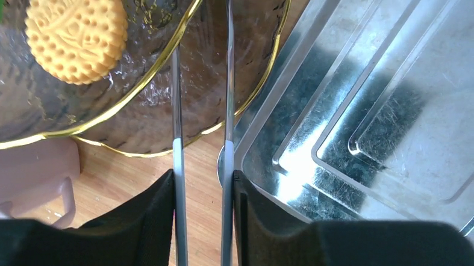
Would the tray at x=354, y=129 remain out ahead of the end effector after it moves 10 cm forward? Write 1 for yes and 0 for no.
0
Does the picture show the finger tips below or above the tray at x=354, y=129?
below
